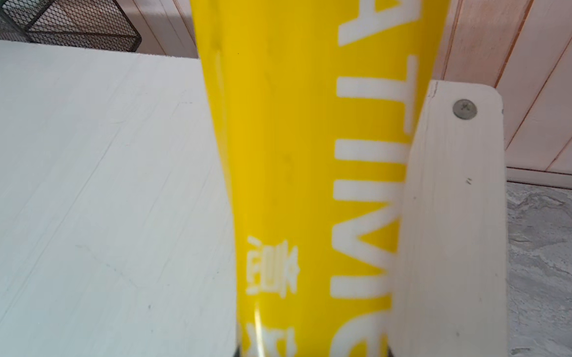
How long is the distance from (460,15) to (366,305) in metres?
0.374

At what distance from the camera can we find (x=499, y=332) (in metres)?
0.134

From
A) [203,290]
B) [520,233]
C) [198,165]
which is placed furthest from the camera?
[520,233]

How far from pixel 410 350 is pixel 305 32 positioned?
0.134m

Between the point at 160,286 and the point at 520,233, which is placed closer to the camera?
the point at 160,286

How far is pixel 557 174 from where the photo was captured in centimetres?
49.5

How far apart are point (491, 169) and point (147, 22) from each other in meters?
0.492

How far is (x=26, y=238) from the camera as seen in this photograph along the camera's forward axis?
0.211m

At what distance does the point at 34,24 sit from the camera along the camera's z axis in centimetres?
31.6

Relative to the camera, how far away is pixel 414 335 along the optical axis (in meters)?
0.142

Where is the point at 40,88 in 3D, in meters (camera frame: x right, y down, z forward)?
(-0.200, -0.070, 0.275)

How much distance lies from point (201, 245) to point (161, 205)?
37 millimetres

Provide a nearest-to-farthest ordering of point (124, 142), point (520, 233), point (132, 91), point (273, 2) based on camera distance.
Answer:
1. point (273, 2)
2. point (124, 142)
3. point (132, 91)
4. point (520, 233)

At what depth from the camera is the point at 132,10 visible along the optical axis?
46.7 centimetres

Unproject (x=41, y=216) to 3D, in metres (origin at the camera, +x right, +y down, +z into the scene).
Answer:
(-0.150, 0.020, 0.216)

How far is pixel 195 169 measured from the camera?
0.671 ft

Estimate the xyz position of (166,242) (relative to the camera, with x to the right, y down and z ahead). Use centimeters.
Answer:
(-6.4, 3.1, 18.7)

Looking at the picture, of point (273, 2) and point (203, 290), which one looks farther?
point (203, 290)

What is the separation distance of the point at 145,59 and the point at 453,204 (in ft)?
0.796

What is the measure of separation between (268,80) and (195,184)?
15.4cm

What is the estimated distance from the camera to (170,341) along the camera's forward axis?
0.538 feet

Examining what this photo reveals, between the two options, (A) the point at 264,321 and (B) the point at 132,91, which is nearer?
(A) the point at 264,321

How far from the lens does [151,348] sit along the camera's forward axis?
6.49 inches
